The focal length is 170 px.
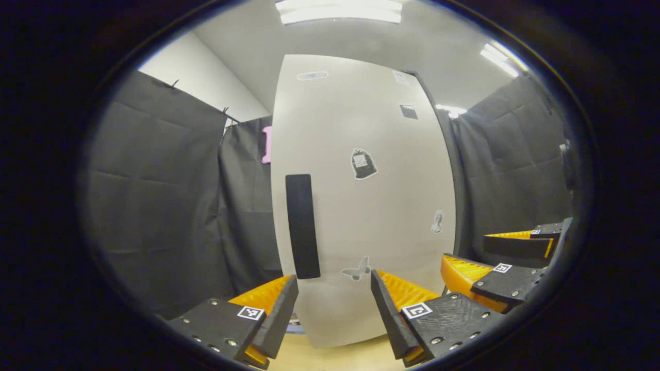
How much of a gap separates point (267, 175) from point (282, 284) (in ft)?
1.625

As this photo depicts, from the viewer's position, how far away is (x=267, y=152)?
1.841 feet

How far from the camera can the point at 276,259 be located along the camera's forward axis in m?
0.494

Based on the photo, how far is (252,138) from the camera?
0.579m

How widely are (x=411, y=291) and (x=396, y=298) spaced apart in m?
0.013

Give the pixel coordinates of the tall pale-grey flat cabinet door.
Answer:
(361, 206)

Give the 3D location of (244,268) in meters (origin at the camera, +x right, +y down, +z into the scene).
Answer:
(-0.320, 0.342, 0.490)

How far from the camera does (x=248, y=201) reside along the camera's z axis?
1.748 ft

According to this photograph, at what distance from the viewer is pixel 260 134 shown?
0.580 metres

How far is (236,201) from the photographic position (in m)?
0.531

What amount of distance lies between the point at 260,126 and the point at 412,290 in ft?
2.333

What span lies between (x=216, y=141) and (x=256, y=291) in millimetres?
702

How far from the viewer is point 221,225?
0.511 m

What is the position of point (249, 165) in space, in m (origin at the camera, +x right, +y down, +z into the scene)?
(-0.298, -0.096, 0.558)

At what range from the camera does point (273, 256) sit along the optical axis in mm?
496
